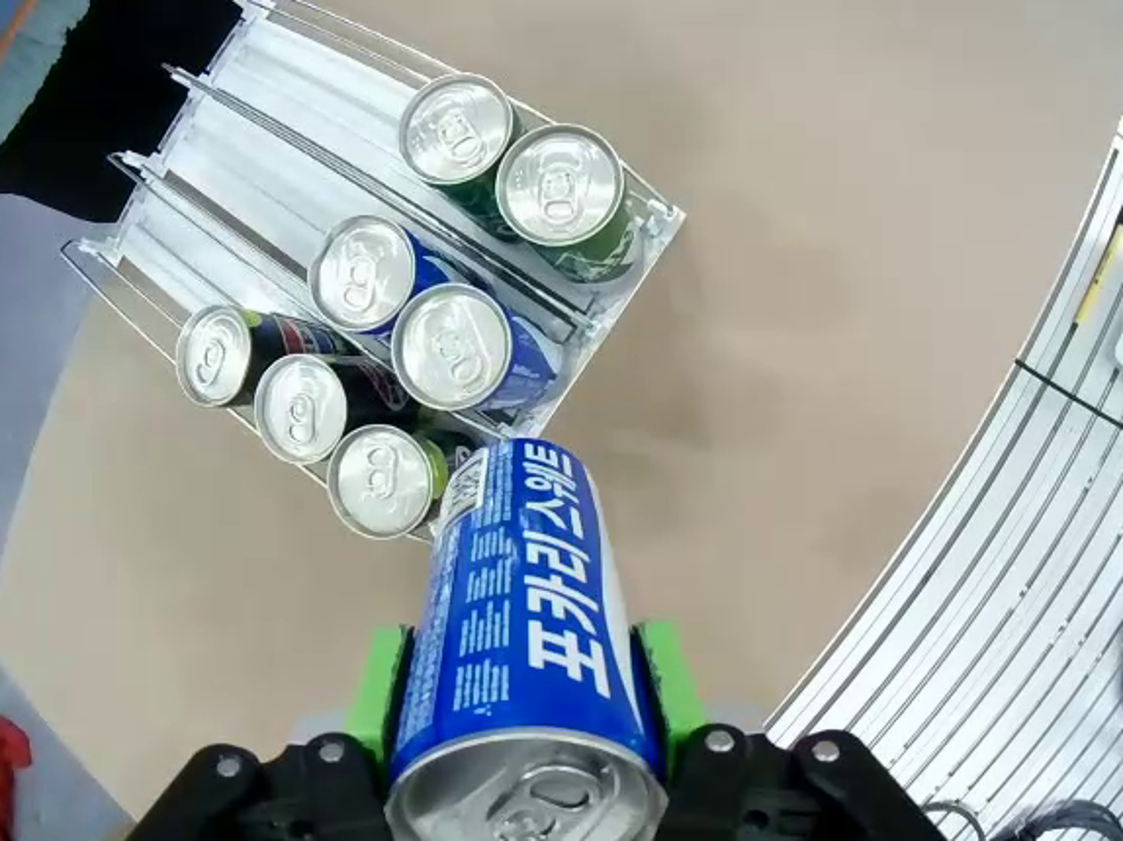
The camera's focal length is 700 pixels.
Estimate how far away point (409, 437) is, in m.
0.309
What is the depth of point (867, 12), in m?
0.361
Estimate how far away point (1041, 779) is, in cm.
47.2
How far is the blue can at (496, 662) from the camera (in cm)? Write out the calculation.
Real size ≈ 4.7 cm
Endpoints: (407, 662), (644, 662)
Size in the image = 644 - 407 = 237 px
Distance from the camera = focal length * real size / size in the image = 700 * 4.7 / 237 = 13.9 cm
